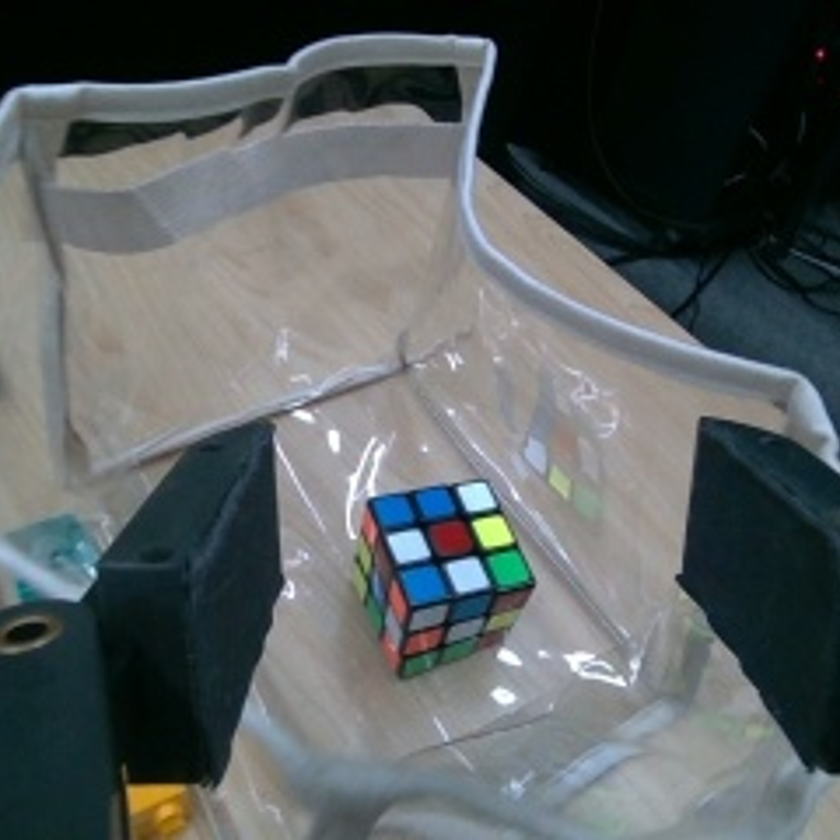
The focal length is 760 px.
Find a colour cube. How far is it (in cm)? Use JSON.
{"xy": [442, 575], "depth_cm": 30.2}
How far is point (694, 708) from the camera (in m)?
0.34
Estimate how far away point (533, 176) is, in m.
1.81
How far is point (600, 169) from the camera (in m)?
1.72
